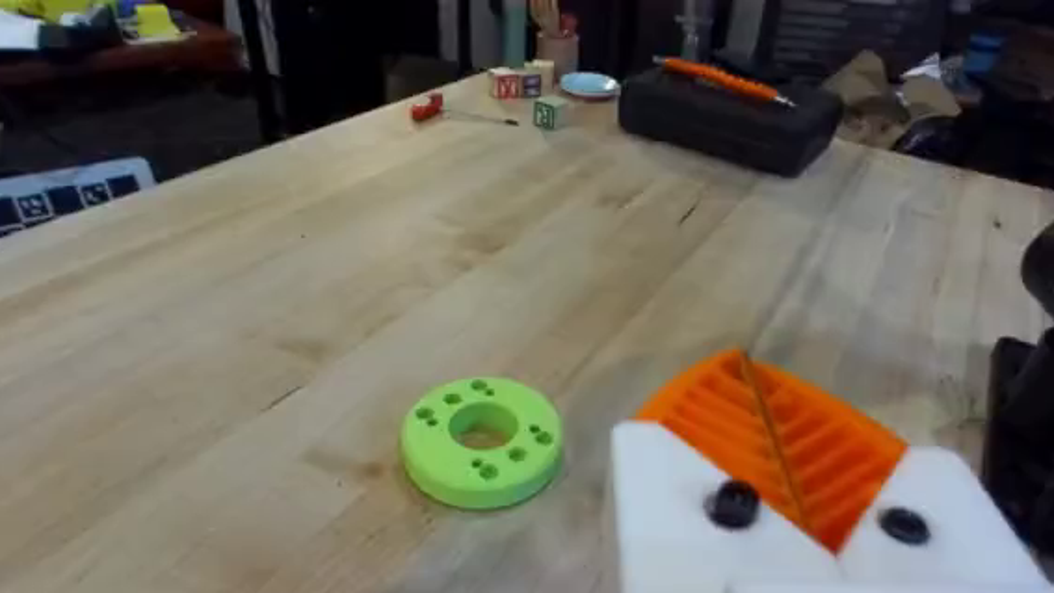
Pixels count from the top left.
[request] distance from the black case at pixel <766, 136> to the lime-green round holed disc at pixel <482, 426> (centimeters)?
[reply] It's about 51.1 centimeters.
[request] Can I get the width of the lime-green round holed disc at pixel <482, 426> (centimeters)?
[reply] I'd say 8.5 centimeters.
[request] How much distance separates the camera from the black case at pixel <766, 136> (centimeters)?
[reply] The depth is 74.1 centimeters.
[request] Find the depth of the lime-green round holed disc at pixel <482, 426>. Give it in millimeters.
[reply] Depth: 398 millimeters.
